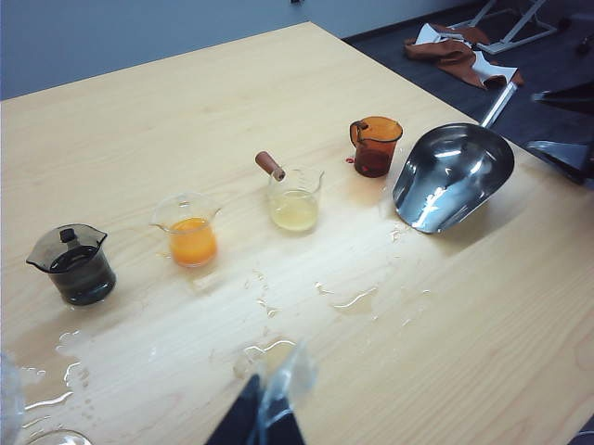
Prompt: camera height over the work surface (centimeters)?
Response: approximately 37.0 cm

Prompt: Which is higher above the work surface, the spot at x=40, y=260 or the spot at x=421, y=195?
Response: the spot at x=40, y=260

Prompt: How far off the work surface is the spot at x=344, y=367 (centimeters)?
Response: approximately 0.0 cm

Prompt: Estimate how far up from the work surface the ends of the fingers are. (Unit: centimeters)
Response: approximately 27.4 cm

